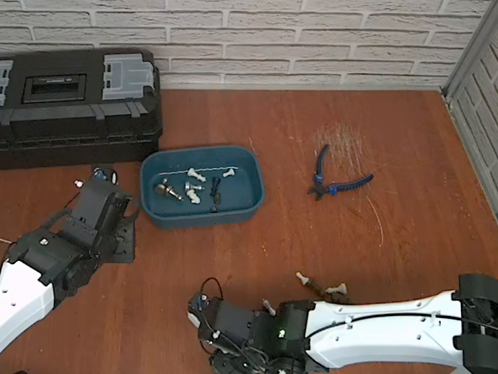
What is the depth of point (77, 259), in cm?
56.2
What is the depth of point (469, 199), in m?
1.029
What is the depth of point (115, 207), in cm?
62.8
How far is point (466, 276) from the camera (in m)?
0.483
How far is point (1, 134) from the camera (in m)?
0.952
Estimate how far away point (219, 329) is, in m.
0.626
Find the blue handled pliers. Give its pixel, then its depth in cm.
(319, 189), 103.2 cm
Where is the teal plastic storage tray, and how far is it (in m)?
(184, 188), 1.024 m
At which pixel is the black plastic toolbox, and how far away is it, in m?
(40, 110), 0.941 m
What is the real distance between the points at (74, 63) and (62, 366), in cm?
58.1
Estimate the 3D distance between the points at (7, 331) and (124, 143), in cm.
53.3
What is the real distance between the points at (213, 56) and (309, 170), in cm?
36.3
